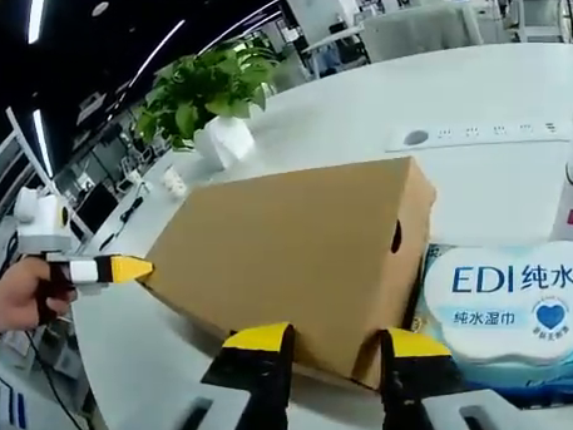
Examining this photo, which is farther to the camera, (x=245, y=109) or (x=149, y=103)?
(x=245, y=109)

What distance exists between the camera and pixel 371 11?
3.290 metres

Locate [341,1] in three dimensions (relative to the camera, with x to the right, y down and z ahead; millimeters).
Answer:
(857, -4159, 3849)

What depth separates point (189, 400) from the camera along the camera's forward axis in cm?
6.0

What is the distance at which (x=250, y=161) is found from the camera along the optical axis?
2.006ft

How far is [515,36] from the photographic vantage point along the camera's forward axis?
118.1 centimetres

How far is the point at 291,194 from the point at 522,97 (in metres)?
0.435

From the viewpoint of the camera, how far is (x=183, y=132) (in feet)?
1.561

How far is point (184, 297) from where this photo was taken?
203 millimetres

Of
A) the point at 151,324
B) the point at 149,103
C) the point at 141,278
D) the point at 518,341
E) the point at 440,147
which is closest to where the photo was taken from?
the point at 518,341

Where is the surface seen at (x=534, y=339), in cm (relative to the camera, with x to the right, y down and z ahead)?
(11.0, 6.1, 7.1)

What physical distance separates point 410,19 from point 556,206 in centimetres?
89.6

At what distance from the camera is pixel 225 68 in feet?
1.628

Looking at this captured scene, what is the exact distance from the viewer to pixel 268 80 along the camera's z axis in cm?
53.3

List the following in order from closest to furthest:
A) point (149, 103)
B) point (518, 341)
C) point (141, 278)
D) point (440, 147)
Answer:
point (518, 341) < point (141, 278) < point (440, 147) < point (149, 103)

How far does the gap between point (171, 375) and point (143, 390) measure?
69 millimetres

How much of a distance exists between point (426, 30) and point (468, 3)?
204mm

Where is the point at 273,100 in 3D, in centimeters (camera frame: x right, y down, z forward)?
(-6.5, -46.7, 102.3)

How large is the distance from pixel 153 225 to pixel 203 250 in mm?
546

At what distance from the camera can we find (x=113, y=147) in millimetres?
5062

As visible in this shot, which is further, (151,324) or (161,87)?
(161,87)

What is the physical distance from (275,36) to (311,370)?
6.504m

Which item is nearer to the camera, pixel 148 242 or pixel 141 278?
pixel 141 278
